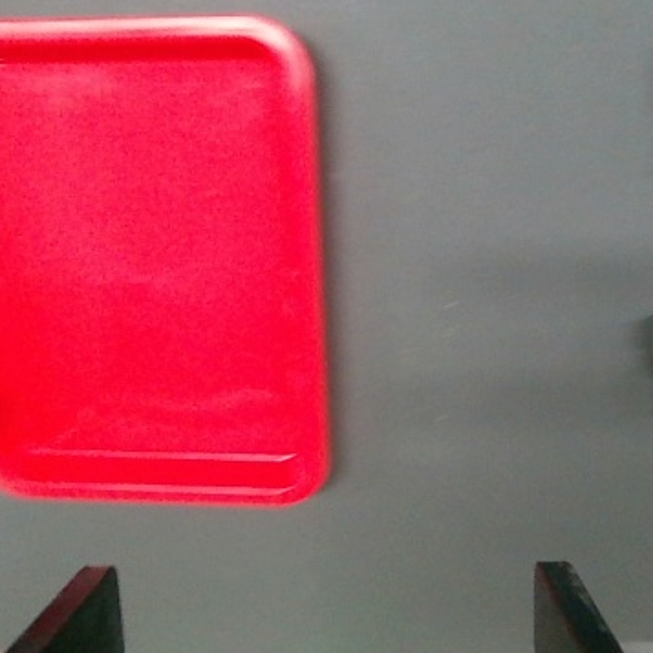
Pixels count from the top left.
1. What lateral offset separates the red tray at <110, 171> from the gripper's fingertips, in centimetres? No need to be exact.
17 centimetres to the left.
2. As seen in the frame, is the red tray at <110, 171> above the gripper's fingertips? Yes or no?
Yes.
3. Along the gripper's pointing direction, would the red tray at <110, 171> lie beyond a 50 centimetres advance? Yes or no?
No.
